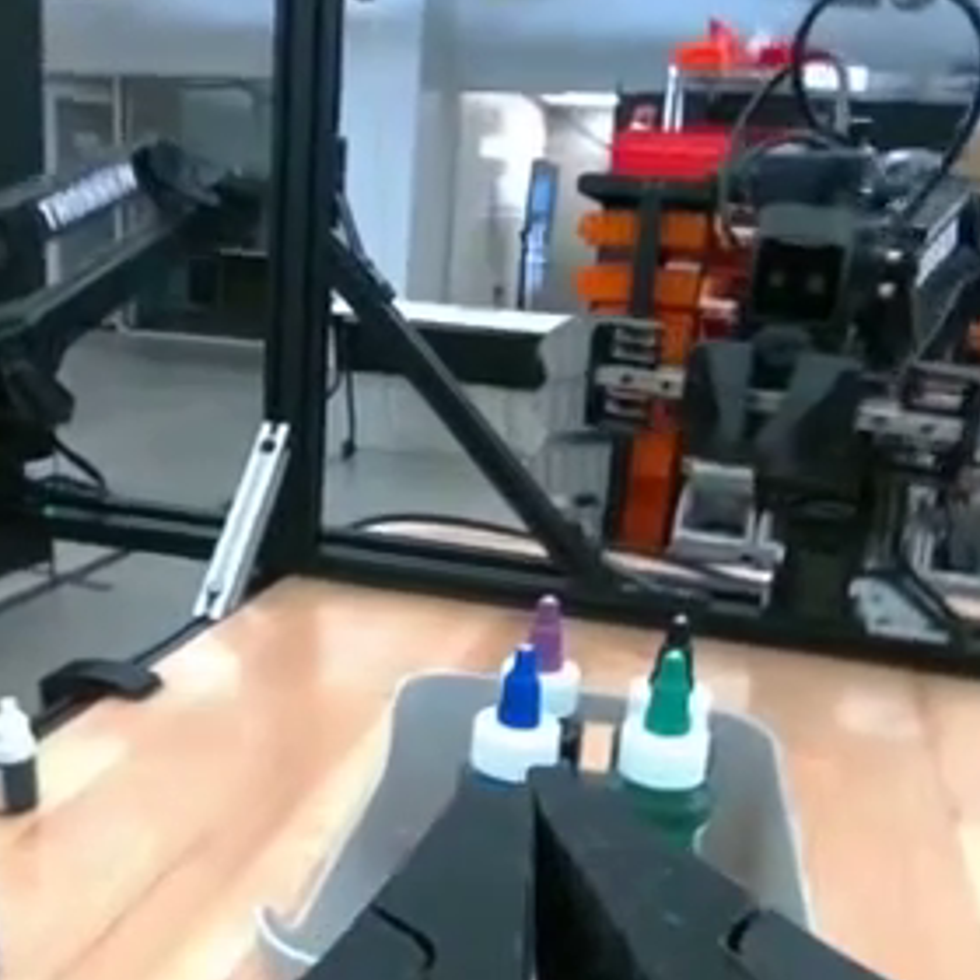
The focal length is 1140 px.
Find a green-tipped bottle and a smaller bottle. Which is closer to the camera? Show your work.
Green-tipped bottle: pixel (663, 736), depth: about 35.2 cm
Smaller bottle: pixel (8, 726), depth: about 46.5 cm
Comparison: 35.2 < 46.5
Closer to the camera: green-tipped bottle
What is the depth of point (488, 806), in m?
0.094
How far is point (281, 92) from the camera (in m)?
0.717
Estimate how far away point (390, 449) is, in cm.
373.6
